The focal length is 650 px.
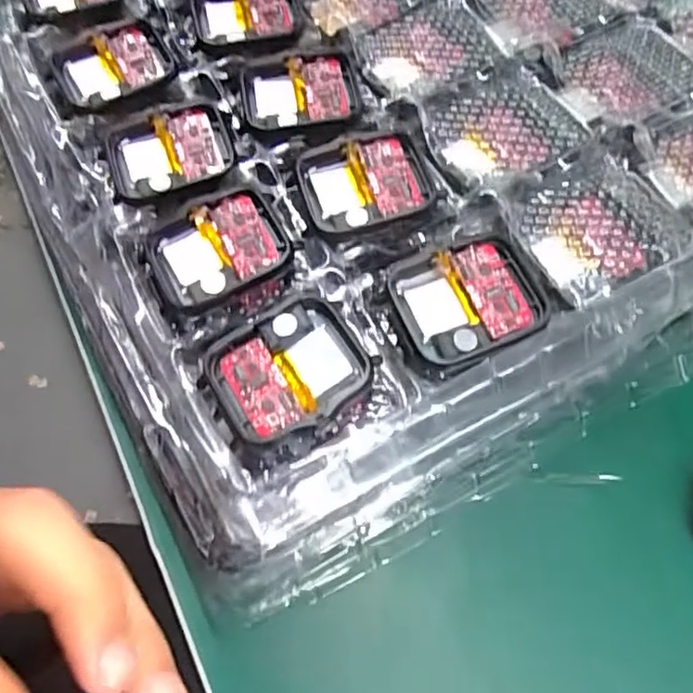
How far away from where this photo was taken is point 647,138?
22.9 cm

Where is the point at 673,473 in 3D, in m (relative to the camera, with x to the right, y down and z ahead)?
(0.125, 0.049, 0.255)

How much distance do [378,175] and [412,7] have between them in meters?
0.10

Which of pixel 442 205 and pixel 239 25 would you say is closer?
pixel 442 205

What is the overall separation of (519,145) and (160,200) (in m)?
0.13

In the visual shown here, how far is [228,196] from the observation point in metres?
0.22

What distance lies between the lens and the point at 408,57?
25.6cm

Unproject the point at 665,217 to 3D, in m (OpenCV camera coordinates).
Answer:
(0.104, -0.042, 0.214)

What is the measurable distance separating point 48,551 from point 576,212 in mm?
186

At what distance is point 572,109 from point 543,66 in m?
0.02

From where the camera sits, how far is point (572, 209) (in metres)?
0.22

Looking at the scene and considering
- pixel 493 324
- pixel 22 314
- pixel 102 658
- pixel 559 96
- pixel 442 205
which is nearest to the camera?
pixel 102 658

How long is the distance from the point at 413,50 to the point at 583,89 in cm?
6.8

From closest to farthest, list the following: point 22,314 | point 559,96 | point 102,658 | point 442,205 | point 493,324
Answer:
point 102,658 → point 493,324 → point 442,205 → point 559,96 → point 22,314

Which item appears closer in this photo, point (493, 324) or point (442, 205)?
point (493, 324)

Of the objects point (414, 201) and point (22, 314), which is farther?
point (22, 314)

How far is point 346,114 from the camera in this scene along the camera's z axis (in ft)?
0.77

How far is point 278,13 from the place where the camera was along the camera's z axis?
0.26 m

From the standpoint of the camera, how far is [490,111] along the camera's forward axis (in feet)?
0.79

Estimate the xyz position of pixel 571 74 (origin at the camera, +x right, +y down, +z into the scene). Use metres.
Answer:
(0.085, -0.103, 0.245)

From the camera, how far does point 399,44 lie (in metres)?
0.26

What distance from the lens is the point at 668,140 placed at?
0.23m

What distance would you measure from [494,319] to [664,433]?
0.354ft
